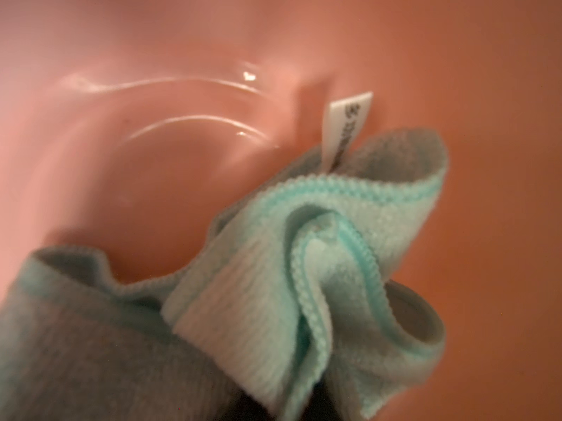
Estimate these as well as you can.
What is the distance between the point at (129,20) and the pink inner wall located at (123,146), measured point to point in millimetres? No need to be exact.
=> approx 34 mm
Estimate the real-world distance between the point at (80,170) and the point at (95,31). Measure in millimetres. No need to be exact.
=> I get 38 mm.
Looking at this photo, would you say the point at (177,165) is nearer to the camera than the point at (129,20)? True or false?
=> False
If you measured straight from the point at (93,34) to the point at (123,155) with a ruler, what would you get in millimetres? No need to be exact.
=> roughly 32 mm
